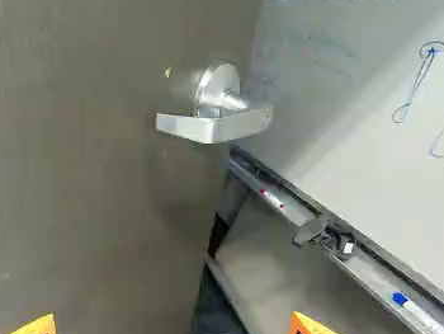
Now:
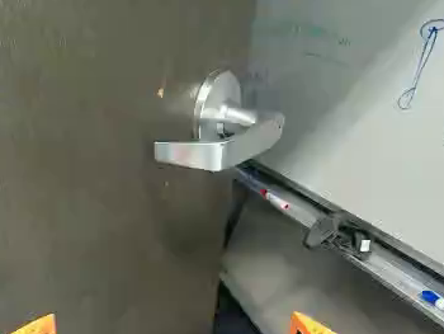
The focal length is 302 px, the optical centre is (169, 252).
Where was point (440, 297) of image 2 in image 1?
[409, 300]
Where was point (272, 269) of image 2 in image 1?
[262, 268]
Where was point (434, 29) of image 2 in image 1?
[432, 50]
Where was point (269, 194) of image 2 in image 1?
[267, 194]
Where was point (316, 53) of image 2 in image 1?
[324, 63]
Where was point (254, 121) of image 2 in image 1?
[246, 107]
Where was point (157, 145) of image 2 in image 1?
[159, 116]
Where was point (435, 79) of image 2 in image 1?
[427, 97]
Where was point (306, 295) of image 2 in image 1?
[292, 293]
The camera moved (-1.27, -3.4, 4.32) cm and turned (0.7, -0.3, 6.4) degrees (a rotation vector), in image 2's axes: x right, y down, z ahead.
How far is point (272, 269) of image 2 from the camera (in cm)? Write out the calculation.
In image 1: (262, 268)
Lens distortion: small
Without the rotation = (262, 268) rotated by (-0.7, 0.3, -6.4) degrees = (265, 261)
Parallax in y = 261 - 269 = -8 px, too small to triangulate
Depth ≈ 128.9 cm
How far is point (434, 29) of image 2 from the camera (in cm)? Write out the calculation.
In image 1: (432, 50)
Lens distortion: too large to triangulate
Depth ≈ 50.4 cm
